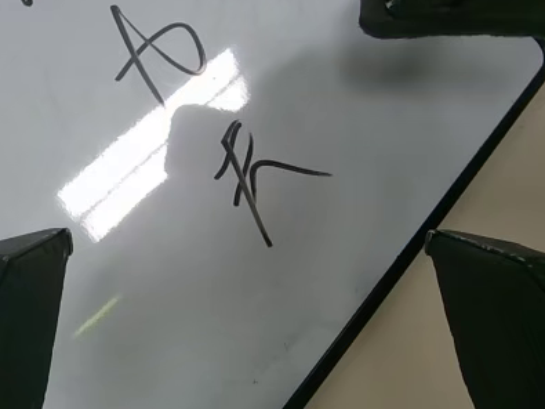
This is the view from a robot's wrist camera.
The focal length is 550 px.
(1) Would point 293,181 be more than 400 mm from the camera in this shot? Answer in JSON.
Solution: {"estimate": false}
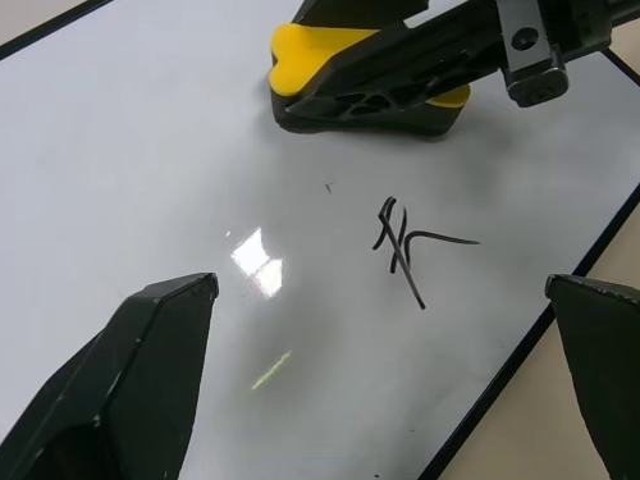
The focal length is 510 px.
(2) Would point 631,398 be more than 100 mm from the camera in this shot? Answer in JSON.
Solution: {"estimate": false}
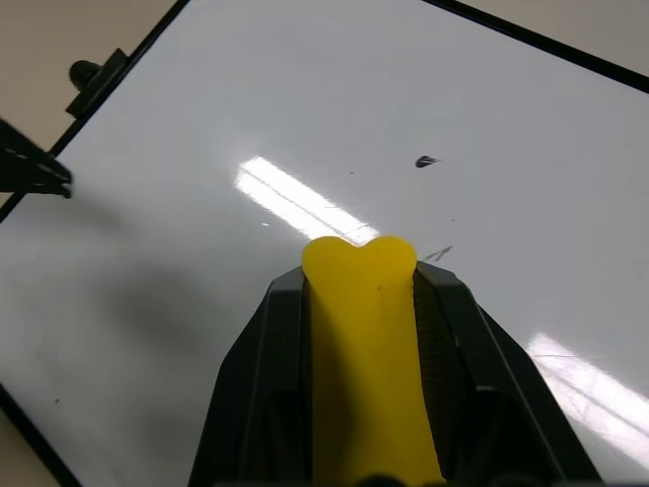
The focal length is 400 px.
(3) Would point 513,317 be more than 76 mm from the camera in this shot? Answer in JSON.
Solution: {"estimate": true}
